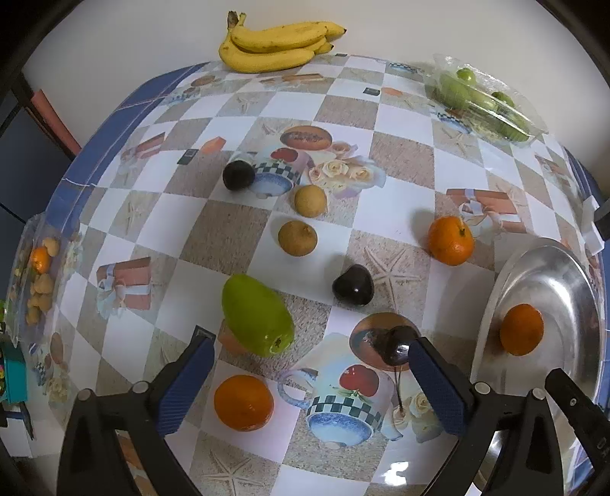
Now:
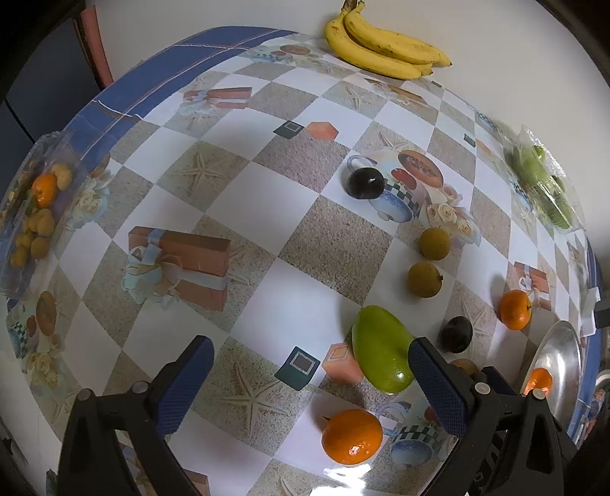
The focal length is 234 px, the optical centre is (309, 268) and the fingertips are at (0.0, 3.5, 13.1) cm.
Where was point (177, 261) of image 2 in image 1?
[123, 282]
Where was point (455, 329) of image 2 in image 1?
[341, 279]
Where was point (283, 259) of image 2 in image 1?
[182, 259]
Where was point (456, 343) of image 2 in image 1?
[355, 294]
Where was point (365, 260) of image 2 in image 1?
[244, 239]
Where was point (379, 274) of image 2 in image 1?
[258, 247]
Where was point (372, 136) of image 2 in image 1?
[255, 131]
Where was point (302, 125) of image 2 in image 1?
[197, 148]
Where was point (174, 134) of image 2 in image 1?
[116, 191]
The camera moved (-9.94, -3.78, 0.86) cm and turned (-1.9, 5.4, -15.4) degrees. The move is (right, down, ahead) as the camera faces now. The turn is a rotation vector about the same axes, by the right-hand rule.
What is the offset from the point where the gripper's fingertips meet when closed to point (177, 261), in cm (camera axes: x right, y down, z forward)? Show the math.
Same point in image 1: (123, 282)
Lens distortion: too large to triangulate
Estimated depth: about 15.0 cm
Right of the camera: about -9.5 cm
Down from the camera: about -0.5 cm
From the fingertips = (right, down, depth) - fingertips = (-9.5, -0.5, 15.0) - (0.0, 3.5, 13.1) = (-9.5, -4.0, 1.9) cm
If I closed now, would that point be between the fingertips? no
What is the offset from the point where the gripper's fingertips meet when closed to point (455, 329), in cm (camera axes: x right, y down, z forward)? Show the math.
Same point in image 1: (341, 279)
Lens distortion: too large to triangulate
Estimated depth: about 13.9 cm
Right of the camera: about 10.3 cm
Down from the camera: about 4.3 cm
From the fingertips = (right, down, depth) - fingertips = (10.3, 4.3, 13.9) - (0.0, 3.5, 13.1) = (10.3, 0.8, 0.8) cm
If I closed now, would that point be between the fingertips? no
